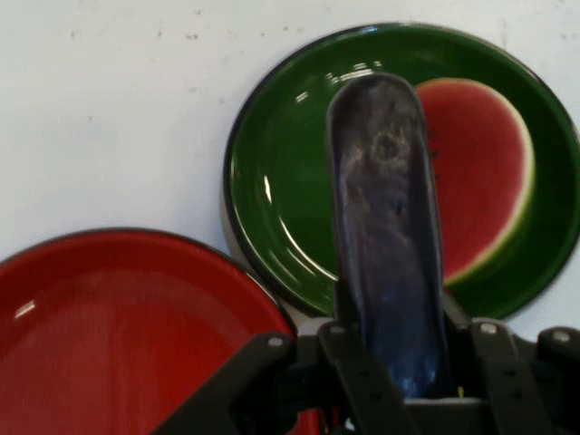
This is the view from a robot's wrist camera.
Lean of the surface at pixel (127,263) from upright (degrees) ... 43 deg
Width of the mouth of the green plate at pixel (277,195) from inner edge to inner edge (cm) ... 20.7 cm
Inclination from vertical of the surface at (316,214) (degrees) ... 86 deg
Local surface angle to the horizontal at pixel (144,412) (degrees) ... 2 deg
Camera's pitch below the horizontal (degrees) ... 67 deg
